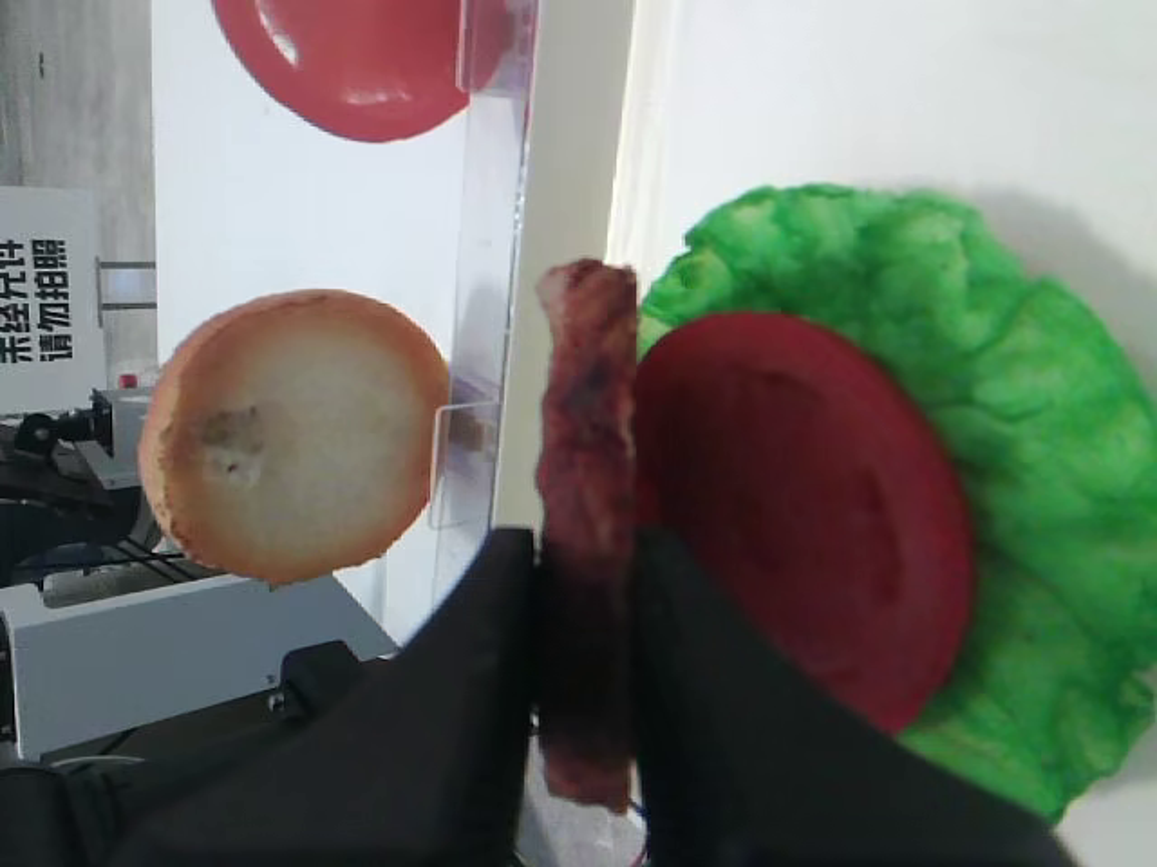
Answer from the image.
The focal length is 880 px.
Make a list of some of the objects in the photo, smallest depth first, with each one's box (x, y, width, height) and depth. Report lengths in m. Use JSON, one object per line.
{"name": "green lettuce leaf", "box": [640, 186, 517, 634], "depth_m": 0.132}
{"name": "red tomato slice", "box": [635, 312, 339, 420], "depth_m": 0.154}
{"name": "clear plastic holder", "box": [428, 0, 111, 603], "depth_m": 0.229}
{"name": "red tomato slice", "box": [213, 0, 300, 143], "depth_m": 0.234}
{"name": "bread bun", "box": [137, 291, 311, 292], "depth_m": 0.264}
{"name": "white sign", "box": [0, 188, 107, 227], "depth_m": 2.099}

